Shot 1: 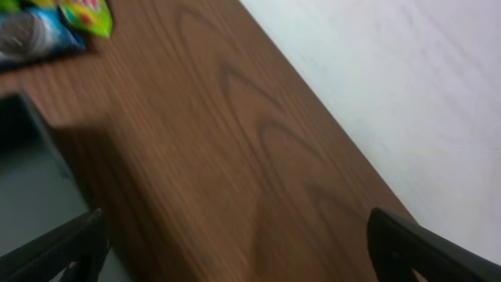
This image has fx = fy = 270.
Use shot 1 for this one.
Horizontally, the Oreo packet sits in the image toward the left.
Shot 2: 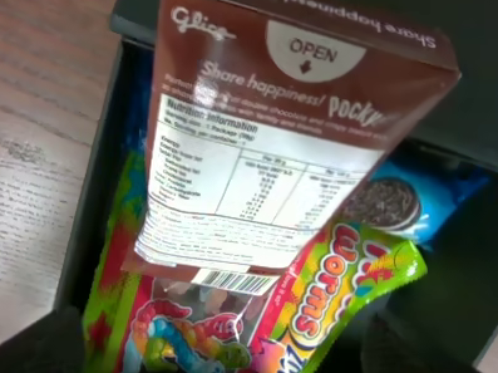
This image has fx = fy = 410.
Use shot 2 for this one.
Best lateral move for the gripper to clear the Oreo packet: left.
